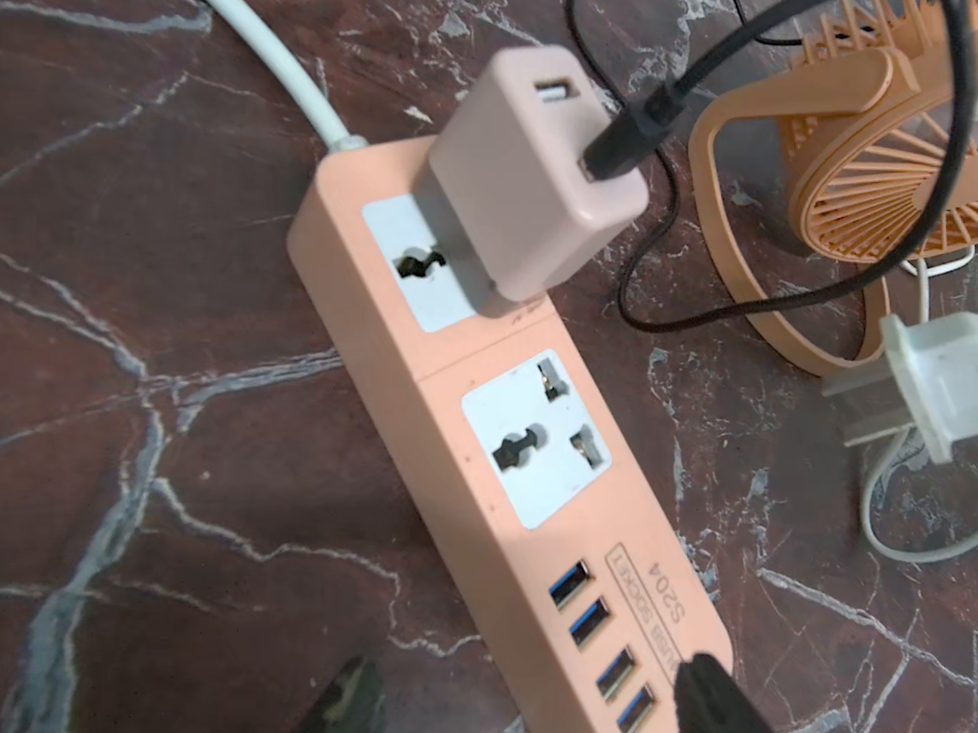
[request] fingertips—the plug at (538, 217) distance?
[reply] About 8cm
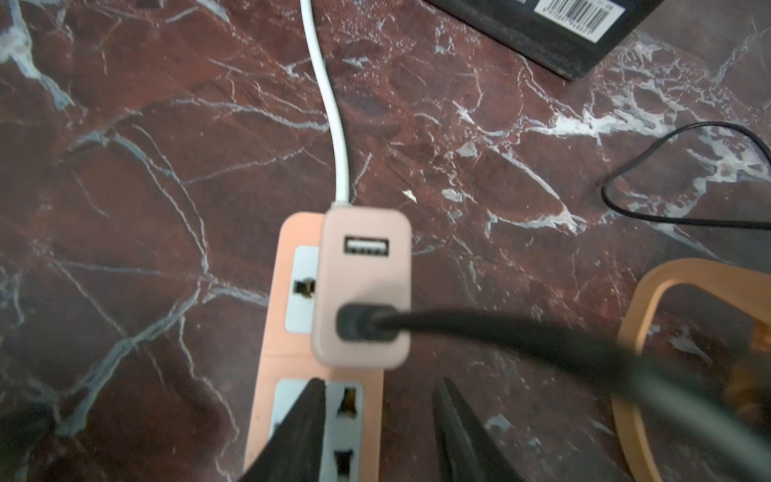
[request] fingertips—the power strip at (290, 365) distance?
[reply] About 4cm
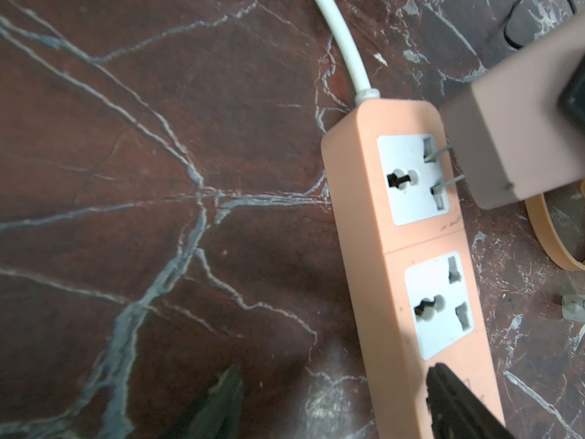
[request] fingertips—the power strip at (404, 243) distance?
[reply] About 5cm
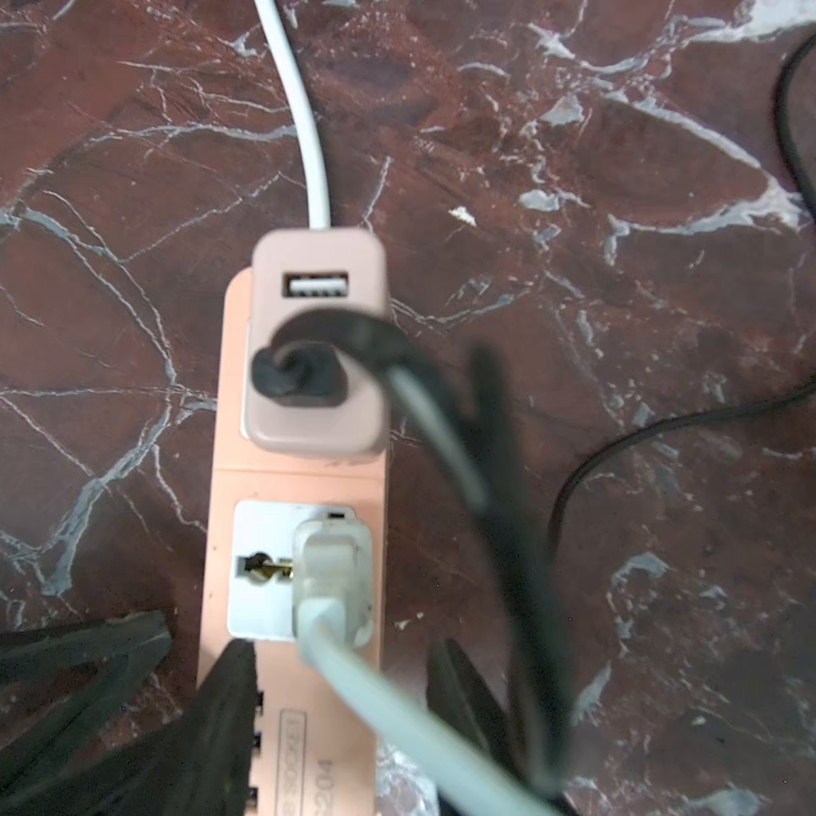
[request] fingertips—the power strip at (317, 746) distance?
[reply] About 4cm
